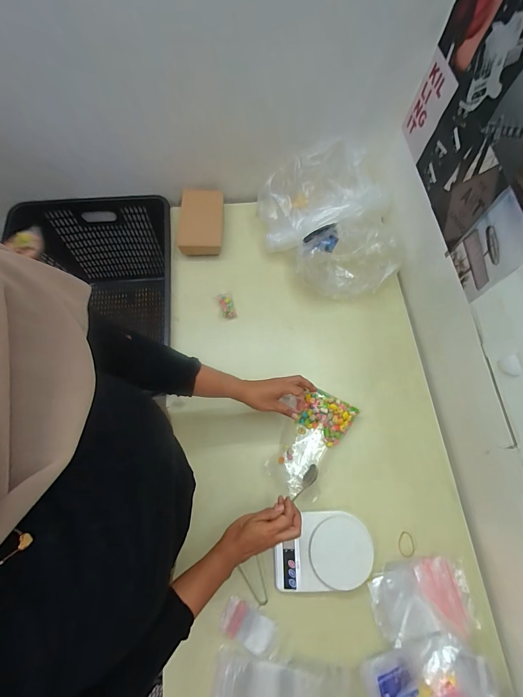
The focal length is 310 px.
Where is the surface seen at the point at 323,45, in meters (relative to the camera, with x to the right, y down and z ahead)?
(0.137, -0.672, 0.685)

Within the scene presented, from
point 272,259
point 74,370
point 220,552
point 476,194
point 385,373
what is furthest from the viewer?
point 272,259

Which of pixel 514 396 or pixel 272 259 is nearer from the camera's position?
pixel 514 396

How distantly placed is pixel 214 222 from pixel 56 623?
2.972 feet

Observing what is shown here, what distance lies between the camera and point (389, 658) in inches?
20.84

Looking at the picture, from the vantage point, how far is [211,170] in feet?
2.677

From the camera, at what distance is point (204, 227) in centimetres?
93.4

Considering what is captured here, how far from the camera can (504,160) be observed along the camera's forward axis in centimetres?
47.8

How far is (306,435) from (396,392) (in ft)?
0.761

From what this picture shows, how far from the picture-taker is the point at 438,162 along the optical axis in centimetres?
63.6

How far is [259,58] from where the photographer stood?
0.715 metres

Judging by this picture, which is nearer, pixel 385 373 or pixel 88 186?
pixel 385 373

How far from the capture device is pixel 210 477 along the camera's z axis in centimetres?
64.3

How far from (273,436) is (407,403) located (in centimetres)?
31.2

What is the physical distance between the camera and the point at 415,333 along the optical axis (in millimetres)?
752

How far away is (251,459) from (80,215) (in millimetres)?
814

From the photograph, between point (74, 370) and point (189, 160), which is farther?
point (189, 160)

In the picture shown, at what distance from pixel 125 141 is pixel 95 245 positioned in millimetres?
346

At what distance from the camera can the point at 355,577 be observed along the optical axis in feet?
1.845

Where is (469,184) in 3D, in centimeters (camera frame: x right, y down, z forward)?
(37.5, -29.5, 55.7)

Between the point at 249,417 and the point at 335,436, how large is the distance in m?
0.192

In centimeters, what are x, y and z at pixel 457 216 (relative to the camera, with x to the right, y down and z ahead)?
(37.7, -25.4, 59.4)

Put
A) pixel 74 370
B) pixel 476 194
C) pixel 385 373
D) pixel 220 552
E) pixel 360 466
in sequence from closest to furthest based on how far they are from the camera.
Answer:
pixel 74 370
pixel 220 552
pixel 476 194
pixel 360 466
pixel 385 373
